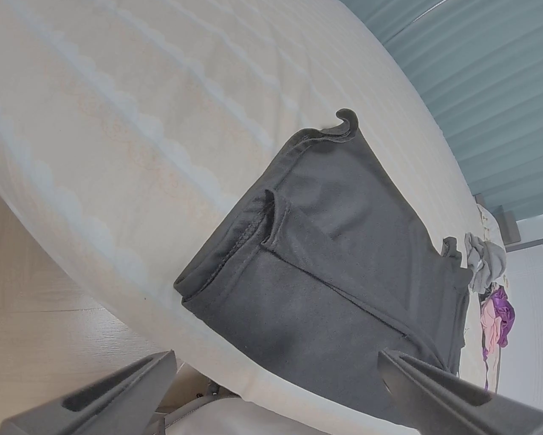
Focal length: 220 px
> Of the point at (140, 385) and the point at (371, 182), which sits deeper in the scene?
The point at (371, 182).
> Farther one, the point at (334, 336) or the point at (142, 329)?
The point at (334, 336).
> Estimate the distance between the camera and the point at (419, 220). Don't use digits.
Three hundred thirty millimetres.
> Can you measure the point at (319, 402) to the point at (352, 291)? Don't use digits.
One hundred seven millimetres.
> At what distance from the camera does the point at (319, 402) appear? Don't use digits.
One hundred forty-eight millimetres.
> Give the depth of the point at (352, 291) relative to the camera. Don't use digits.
One hundred ninety-three millimetres.
